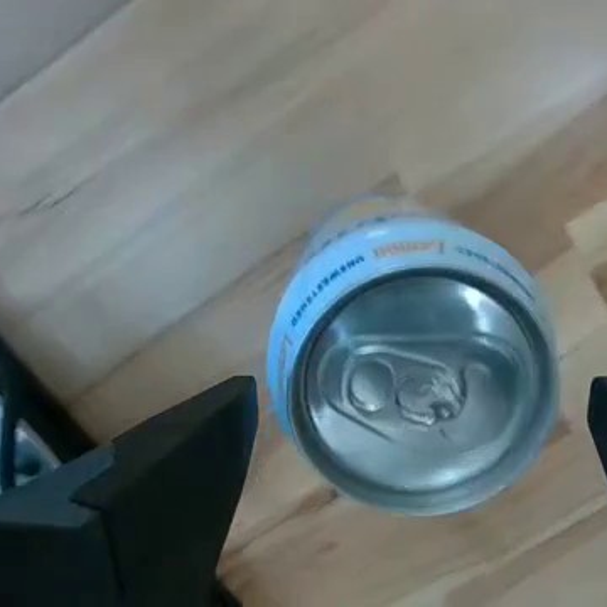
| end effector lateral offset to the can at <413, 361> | left 0.004 metres |
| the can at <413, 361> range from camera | 0.106 metres |
